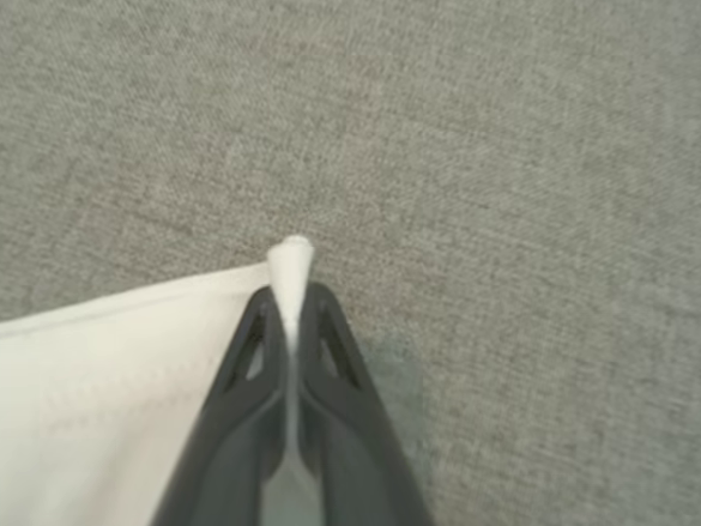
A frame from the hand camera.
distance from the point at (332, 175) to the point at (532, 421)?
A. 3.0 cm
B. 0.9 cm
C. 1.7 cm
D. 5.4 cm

D

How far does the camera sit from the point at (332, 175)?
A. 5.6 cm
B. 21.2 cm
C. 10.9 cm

C

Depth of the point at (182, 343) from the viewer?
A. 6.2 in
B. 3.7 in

B

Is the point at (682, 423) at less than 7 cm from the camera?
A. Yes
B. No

B

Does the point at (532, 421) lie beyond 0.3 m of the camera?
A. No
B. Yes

A

